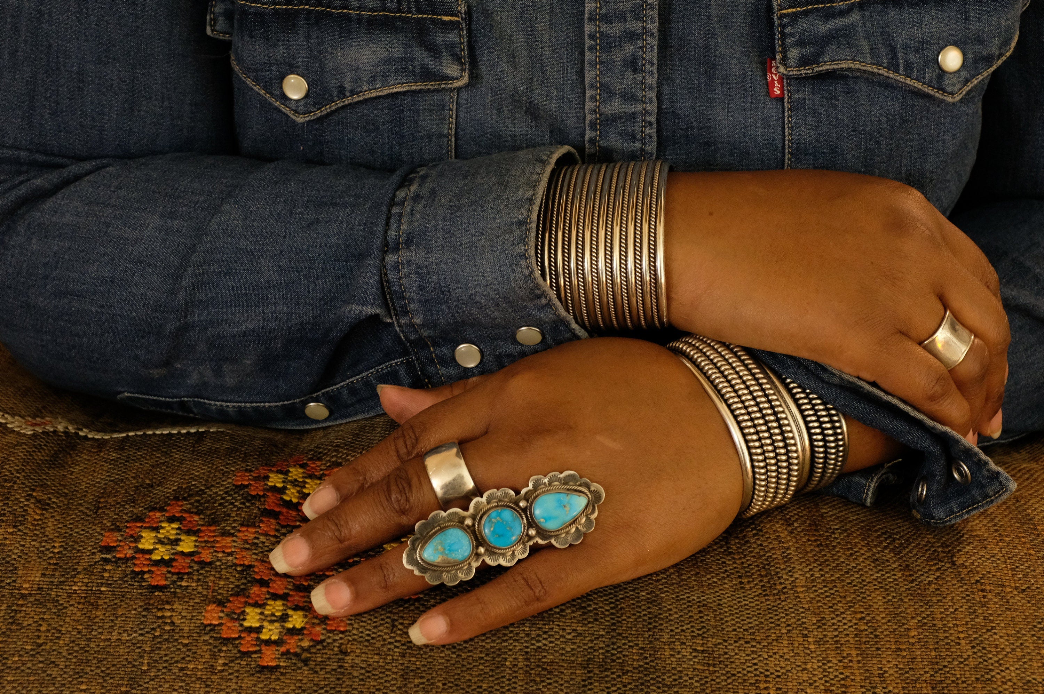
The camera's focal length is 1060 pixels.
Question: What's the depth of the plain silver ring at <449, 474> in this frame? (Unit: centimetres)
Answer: 36.2 centimetres

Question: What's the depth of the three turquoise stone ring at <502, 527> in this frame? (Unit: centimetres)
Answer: 35.4 centimetres

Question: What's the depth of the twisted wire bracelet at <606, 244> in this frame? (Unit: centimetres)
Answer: 39.0 centimetres

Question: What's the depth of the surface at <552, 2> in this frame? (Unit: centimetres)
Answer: 44.2 centimetres

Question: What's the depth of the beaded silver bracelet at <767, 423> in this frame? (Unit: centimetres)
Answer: 38.1 centimetres

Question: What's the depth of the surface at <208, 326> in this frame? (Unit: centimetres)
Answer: 41.0 centimetres

